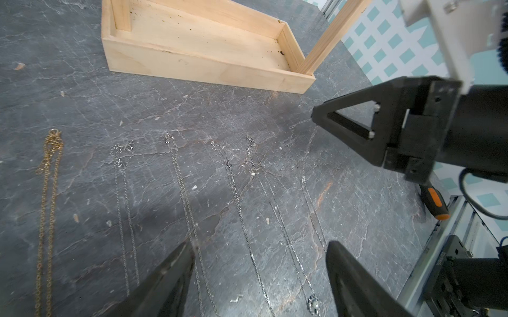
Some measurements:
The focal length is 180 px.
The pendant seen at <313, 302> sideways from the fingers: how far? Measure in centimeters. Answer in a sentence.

Measured sideways from the fingers, the position of the pendant seen at <313, 302> is 6.0cm to the right.

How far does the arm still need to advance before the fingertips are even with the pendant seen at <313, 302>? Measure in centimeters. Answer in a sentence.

The forward distance from the fingertips along the tool axis to the pendant seen at <313, 302> is 3.9cm.

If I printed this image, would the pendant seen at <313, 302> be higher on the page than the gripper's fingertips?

No.

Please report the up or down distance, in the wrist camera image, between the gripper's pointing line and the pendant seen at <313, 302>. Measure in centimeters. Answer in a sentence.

According to the wrist camera, the pendant seen at <313, 302> sits relative to the claw's center line at 12.8cm down.

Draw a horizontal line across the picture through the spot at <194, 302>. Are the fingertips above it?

Yes.

